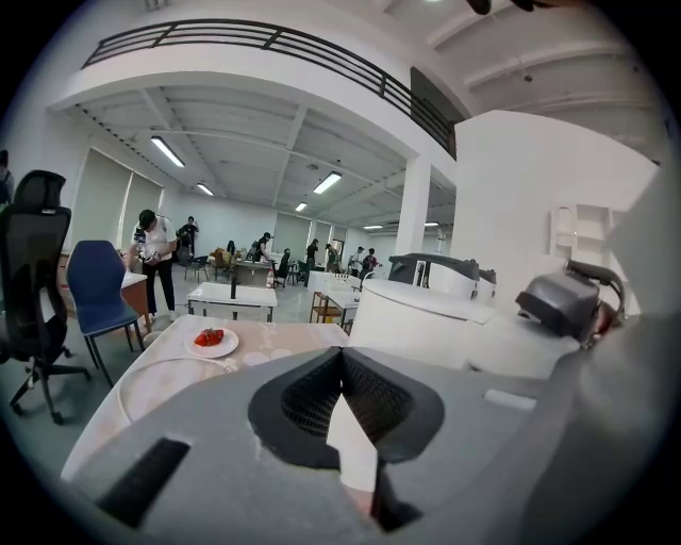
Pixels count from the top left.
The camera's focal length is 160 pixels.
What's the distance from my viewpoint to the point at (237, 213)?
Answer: About 4.63 meters
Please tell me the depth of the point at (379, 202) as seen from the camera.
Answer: About 4.34 meters
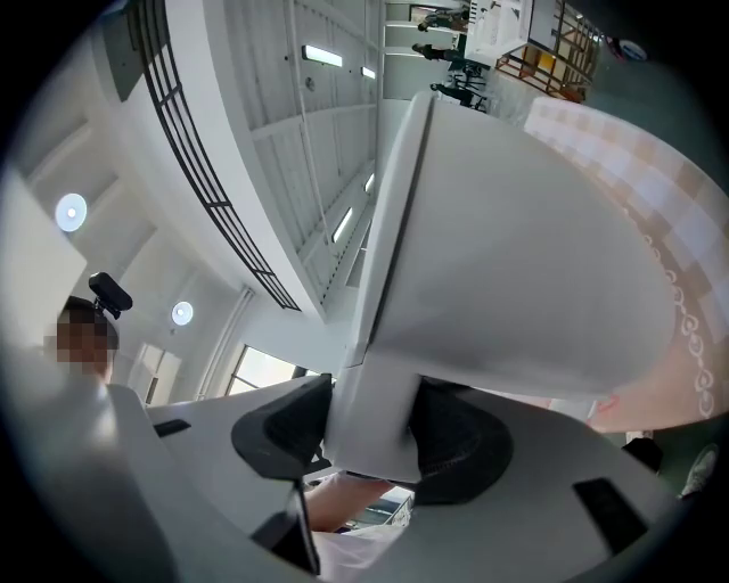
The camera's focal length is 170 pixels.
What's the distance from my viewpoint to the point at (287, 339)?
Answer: About 3.97 meters
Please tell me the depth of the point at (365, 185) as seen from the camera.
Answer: About 5.02 meters
